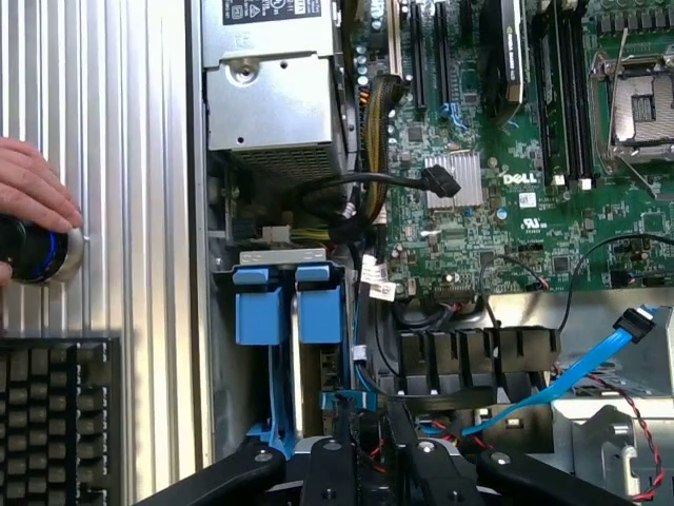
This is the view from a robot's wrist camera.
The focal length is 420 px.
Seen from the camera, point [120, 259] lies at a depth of 38.5 cm.
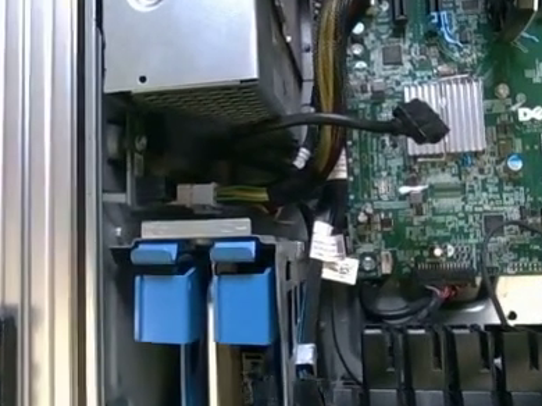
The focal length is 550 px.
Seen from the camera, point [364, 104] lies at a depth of 34.2 cm.
